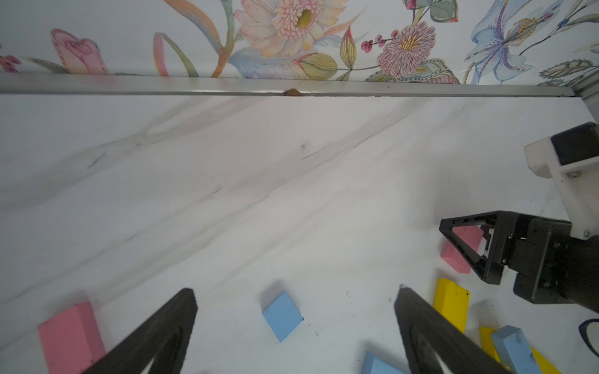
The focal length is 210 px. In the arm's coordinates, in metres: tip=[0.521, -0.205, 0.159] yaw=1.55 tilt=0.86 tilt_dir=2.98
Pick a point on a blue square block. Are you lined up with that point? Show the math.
Blue square block: pixel (281, 314)
Spot straight below the gripper: (276, 284)
Gap right in the image: about 0.005 m
Gap up in the image: about -0.025 m
Image right, in the arm's axes = (cos(yaw), sin(yaw)) = (cos(1.55), sin(1.55)) = (0.021, 1.000)
Image up, in the arm's axes = (-sin(yaw), cos(yaw)) = (-1.000, 0.021)
Move = gap right * image right + gap up * image up = 0.005 * (0.021, 1.000) + (-0.025) * (-1.000, 0.021) = (0.025, 0.004) m
New position = tip + move = (0.521, -0.205) + (0.025, 0.004) = (0.546, -0.201) m
Length of the move = sqrt(0.025^2 + 0.004^2) = 0.025 m
Lined up (within 0.02 m)? 0.025 >= 0.02, so no
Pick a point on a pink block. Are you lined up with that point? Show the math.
Pink block: pixel (69, 333)
Spot straight below the gripper: (276, 284)
Gap right in the image: about -0.170 m
Gap up in the image: about -0.033 m
Image right, in the arm's axes = (cos(yaw), sin(yaw)) = (cos(1.55), sin(1.55)) = (0.021, 1.000)
Image up, in the arm's axes = (-sin(yaw), cos(yaw)) = (-1.000, 0.021)
Move = gap right * image right + gap up * image up = -0.170 * (0.021, 1.000) + (-0.033) * (-1.000, 0.021) = (0.029, -0.171) m
New position = tip + move = (0.521, -0.205) + (0.029, -0.171) = (0.550, -0.376) m
Length of the move = sqrt(0.029^2 + (-0.171)^2) = 0.173 m
Lined up (within 0.02 m)? 0.173 >= 0.02, so no
